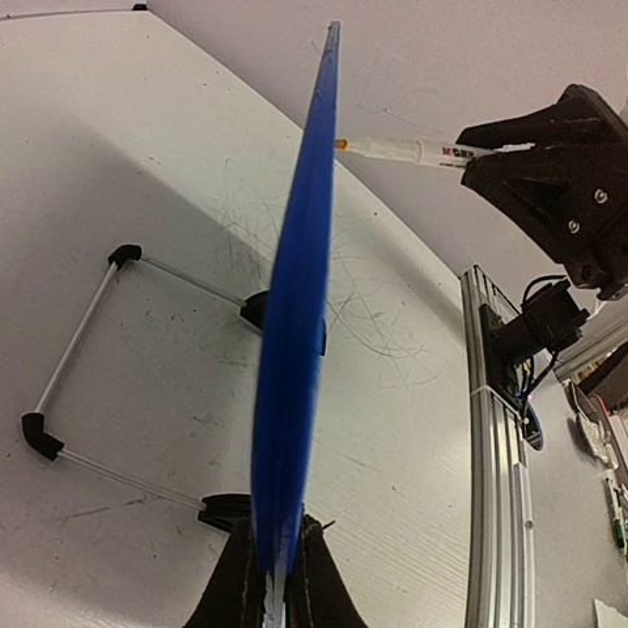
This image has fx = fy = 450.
* **alignment offset from the tool axis to the white marker (centimetres):** right 5.0, up 7.3
* **camera range to the white marker (centimetres):** 15.7
